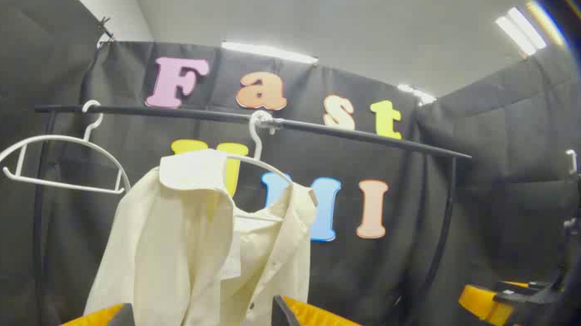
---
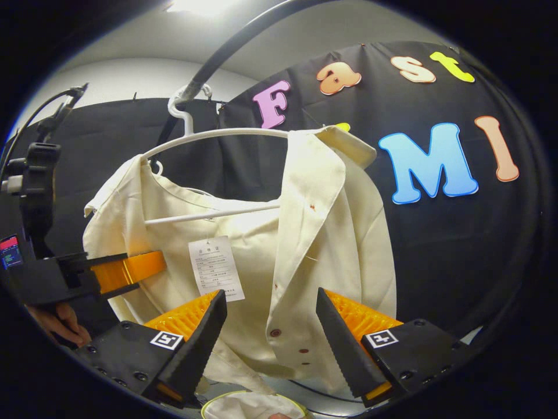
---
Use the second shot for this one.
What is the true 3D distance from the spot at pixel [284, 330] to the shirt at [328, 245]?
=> around 12.5 cm
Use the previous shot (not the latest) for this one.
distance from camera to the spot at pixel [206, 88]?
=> around 127.0 cm
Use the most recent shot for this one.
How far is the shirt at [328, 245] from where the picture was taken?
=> around 15.8 cm
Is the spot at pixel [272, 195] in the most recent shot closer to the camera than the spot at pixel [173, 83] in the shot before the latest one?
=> yes
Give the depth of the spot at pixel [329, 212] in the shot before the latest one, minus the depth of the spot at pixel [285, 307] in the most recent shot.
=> 92.6 cm
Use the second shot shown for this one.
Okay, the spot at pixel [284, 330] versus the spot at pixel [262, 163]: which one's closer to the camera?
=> the spot at pixel [284, 330]
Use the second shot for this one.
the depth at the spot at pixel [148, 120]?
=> around 100.4 cm
